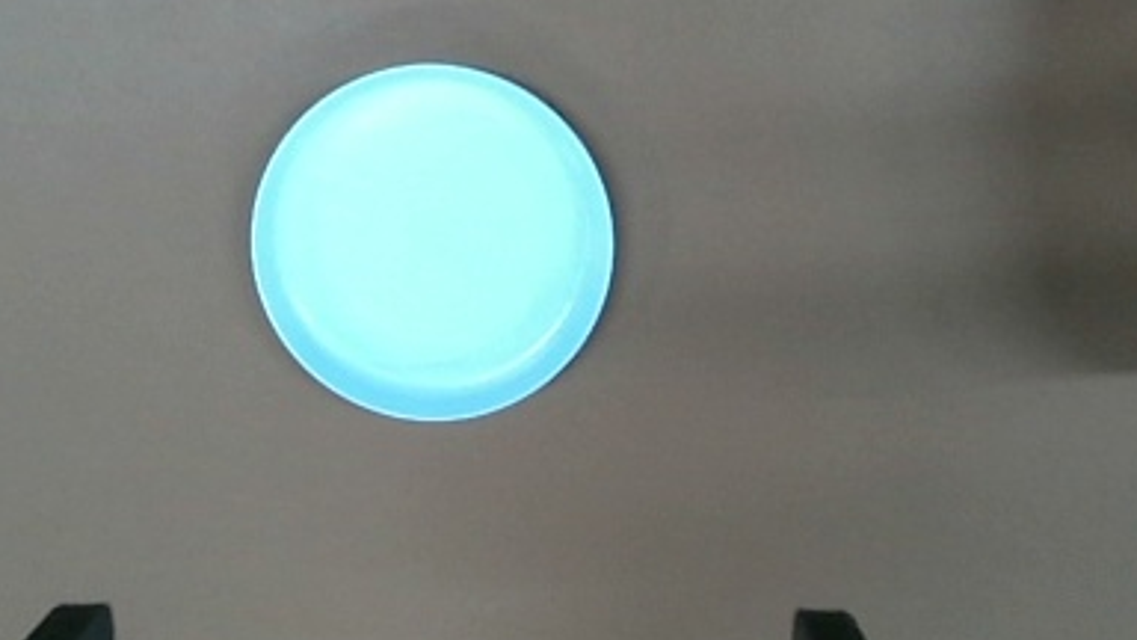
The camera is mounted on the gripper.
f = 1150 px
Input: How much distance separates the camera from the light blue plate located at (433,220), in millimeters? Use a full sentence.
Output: In camera coordinates, the light blue plate located at (433,220) has a depth of 602 mm.
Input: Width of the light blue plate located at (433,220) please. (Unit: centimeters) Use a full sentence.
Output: The true width of the light blue plate located at (433,220) is 18.7 cm.
